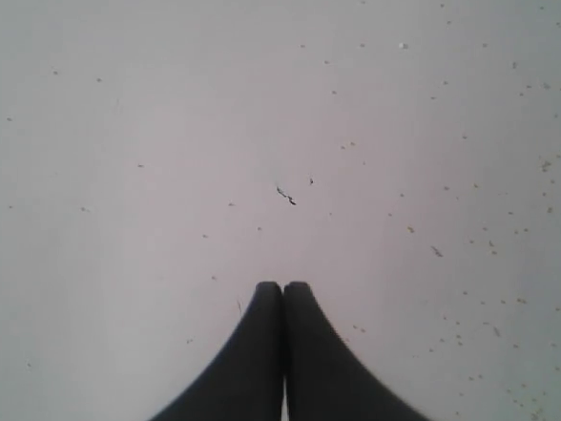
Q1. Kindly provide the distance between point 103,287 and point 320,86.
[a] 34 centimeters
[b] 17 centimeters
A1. b

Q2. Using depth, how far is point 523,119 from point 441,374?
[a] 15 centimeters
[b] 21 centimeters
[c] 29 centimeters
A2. a

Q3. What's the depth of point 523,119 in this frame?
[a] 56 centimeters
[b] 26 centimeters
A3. b

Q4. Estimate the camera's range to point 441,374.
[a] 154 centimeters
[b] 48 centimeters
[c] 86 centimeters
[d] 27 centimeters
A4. d

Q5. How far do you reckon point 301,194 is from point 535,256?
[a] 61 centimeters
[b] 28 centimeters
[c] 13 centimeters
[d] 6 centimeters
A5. c

